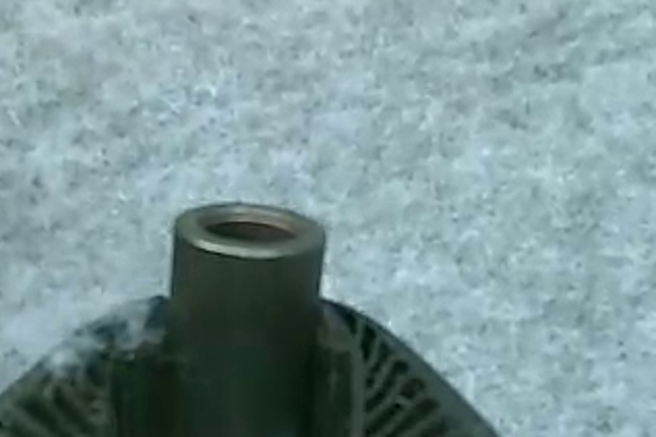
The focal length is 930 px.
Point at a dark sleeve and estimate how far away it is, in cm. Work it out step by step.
Location: (241, 353)
Edges: (168, 353), (318, 373)
Span in the image = sqrt((318 - 168)^2 + (373 - 353)^2) = 151 px
Physical span: about 1.9 cm
Depth = focal length * physical span / span in the image = 930 * 1.9 / 151 = 11.7 cm
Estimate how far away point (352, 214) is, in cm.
16.4
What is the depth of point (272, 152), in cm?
16.8
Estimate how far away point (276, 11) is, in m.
0.175
